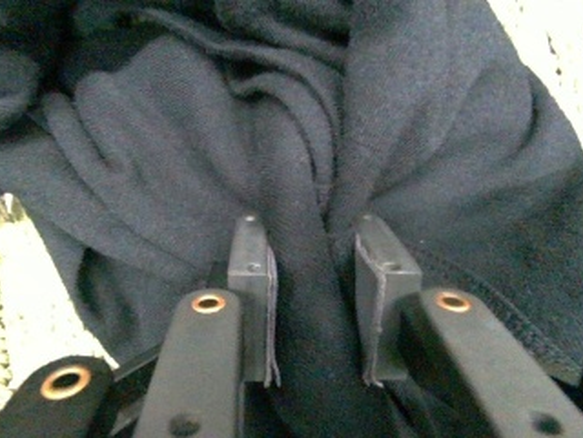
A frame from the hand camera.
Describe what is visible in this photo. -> A dark, crumpled piece of fabric fills most of the view, lying on a pale, textured surface. Two grey gripper fingers with copper-coloured rings at their joints reach in from the bottom, with a fold of the fabric between them.
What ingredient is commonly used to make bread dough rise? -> Yeast
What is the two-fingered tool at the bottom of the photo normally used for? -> It is used for grasping and holding objects.
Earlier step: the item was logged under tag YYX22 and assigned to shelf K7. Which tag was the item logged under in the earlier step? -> YYX22
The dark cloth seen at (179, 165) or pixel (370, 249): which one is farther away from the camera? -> the dark cloth seen at (179, 165)
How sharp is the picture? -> It is somewhat soft and grainy, with little fine detail.
